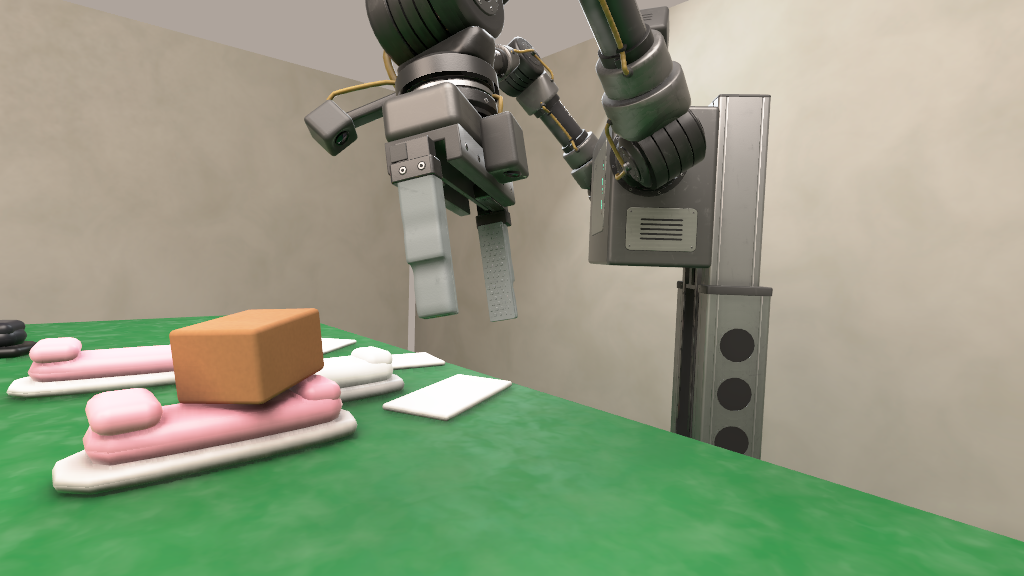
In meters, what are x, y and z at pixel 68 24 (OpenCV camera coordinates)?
(-2.309, -1.372, 2.603)

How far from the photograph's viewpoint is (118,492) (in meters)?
0.45

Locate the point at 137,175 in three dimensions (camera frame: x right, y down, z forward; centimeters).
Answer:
(-212.1, -63.7, 283.3)

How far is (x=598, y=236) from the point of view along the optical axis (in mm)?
991

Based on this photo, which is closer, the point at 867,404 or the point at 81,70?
the point at 867,404

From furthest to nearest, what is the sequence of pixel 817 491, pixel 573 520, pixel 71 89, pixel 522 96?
1. pixel 71 89
2. pixel 522 96
3. pixel 817 491
4. pixel 573 520

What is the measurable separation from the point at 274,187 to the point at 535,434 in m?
3.24

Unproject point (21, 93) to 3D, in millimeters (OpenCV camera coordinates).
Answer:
(-2457, -974, 2505)

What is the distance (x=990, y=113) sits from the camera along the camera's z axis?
1.61 m

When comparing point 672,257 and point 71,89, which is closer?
point 672,257

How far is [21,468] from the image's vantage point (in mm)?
492

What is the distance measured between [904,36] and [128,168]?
3697 millimetres

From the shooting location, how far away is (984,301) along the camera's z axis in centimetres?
163.0

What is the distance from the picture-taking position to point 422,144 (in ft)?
0.87

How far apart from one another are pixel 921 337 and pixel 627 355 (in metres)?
1.25

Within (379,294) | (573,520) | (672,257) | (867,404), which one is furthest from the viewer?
(379,294)

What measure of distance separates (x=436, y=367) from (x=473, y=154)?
0.76 m

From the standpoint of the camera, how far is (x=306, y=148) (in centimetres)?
343.5

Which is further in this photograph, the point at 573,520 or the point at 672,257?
the point at 672,257

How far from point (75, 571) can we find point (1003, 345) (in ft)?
7.39

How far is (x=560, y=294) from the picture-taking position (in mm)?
3036

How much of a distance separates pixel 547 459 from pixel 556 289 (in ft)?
8.27

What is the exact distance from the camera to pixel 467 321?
375.0 centimetres
